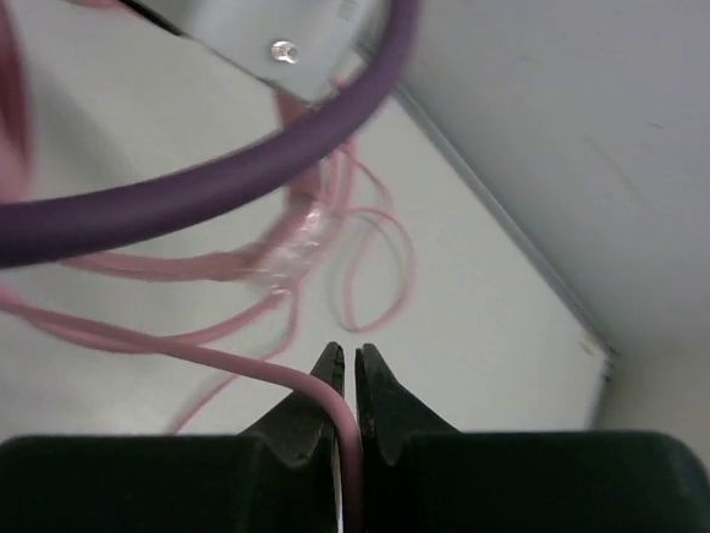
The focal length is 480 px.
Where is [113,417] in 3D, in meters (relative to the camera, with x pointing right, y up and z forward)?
(-0.186, -0.116, 0.364)

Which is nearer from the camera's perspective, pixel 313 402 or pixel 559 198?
pixel 313 402

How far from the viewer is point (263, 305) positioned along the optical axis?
0.462 metres

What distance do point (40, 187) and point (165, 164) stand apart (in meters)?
0.106

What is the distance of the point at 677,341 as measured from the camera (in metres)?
0.761

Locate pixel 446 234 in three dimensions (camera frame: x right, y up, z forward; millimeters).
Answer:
(121, 43, 637)

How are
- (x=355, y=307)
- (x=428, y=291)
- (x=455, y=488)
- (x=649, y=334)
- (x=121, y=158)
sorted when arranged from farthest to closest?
(x=649, y=334) → (x=428, y=291) → (x=355, y=307) → (x=121, y=158) → (x=455, y=488)

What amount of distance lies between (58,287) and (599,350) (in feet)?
2.435

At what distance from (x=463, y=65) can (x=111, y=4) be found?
439 mm

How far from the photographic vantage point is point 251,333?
0.446 meters

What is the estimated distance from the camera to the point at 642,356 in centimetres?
80.6

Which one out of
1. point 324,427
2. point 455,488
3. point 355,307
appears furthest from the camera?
point 355,307

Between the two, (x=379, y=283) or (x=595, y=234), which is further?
(x=595, y=234)

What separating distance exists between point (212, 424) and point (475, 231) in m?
0.438

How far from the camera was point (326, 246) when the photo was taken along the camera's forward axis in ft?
1.720

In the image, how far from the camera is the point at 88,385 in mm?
363

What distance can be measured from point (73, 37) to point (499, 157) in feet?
1.833

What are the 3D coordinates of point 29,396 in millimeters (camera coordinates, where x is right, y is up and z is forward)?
(-234, -94, 341)

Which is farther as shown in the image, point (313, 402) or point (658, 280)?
point (658, 280)

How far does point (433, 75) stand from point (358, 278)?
0.355 metres

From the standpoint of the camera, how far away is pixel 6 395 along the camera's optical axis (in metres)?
0.334

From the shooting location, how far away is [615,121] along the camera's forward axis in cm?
61.7

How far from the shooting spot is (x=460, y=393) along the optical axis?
0.560 m
